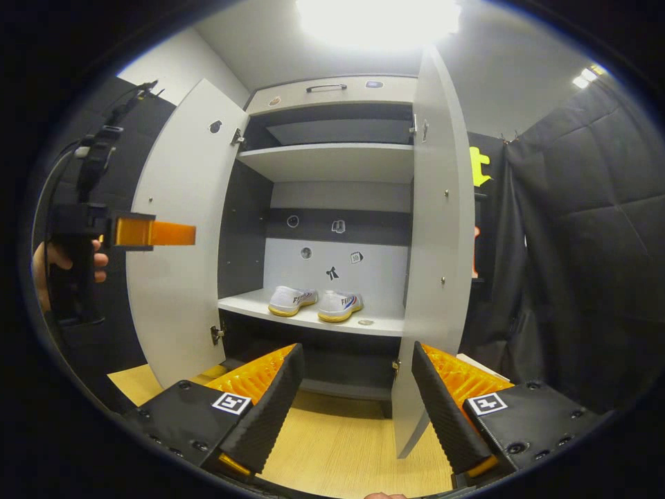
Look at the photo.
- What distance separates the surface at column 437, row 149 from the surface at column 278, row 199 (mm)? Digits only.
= 635
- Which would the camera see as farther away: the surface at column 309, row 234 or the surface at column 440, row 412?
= surface at column 309, row 234
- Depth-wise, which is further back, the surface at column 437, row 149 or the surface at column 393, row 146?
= surface at column 393, row 146
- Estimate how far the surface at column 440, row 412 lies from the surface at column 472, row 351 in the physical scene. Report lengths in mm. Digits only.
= 1099
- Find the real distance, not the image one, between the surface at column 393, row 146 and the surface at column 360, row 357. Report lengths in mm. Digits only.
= 660
